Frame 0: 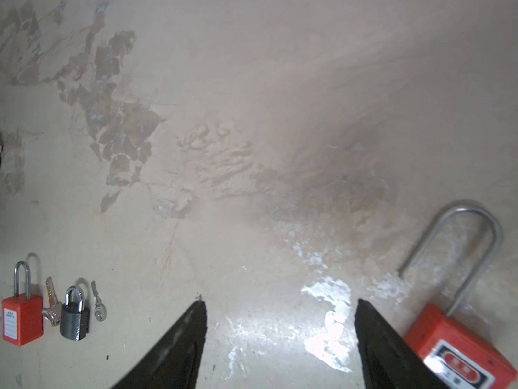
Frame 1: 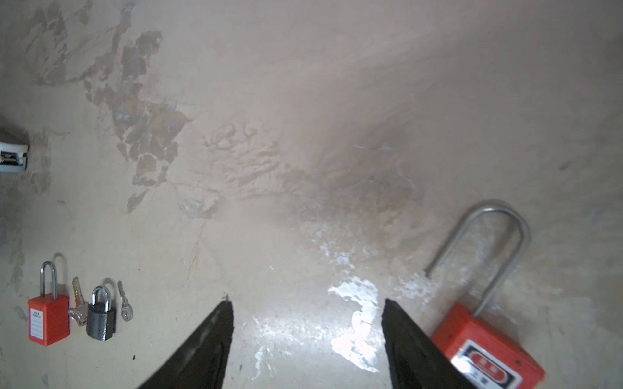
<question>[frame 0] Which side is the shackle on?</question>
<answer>Right.</answer>
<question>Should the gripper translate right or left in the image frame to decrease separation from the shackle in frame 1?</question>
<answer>Right.</answer>
